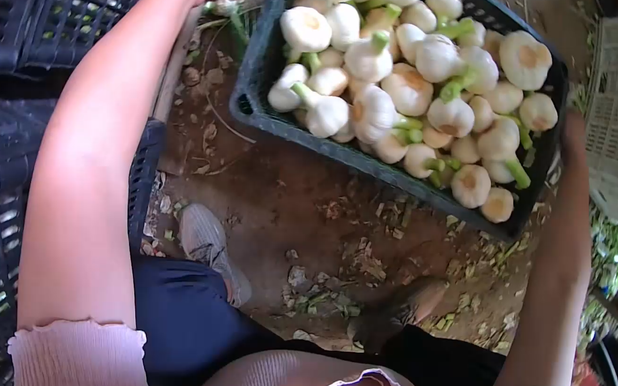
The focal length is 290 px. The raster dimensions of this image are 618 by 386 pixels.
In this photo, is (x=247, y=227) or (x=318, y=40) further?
(x=247, y=227)

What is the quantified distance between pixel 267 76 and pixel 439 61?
0.696ft

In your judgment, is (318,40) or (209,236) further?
(209,236)

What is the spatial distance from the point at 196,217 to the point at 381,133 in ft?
1.320

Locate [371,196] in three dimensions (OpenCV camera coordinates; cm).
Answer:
(12.2, 0.6, 55.9)

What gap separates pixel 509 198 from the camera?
0.335m

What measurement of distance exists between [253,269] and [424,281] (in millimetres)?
391

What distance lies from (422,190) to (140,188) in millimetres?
435

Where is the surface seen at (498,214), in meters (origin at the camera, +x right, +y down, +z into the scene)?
(0.260, 0.030, 0.336)

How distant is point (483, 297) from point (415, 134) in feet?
1.902

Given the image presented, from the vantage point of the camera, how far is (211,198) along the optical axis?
57.1cm

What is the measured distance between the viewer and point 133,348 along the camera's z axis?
0.123m

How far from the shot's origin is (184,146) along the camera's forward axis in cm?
50.2

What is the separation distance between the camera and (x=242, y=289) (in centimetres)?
59.1

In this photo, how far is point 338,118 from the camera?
0.309 meters

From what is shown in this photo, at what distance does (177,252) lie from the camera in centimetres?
62.5

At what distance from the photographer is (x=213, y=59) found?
0.498m

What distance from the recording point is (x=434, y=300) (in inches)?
23.11

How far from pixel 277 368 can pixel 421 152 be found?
305 mm

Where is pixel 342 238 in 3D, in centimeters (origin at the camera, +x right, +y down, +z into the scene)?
(6.9, 9.3, 59.0)
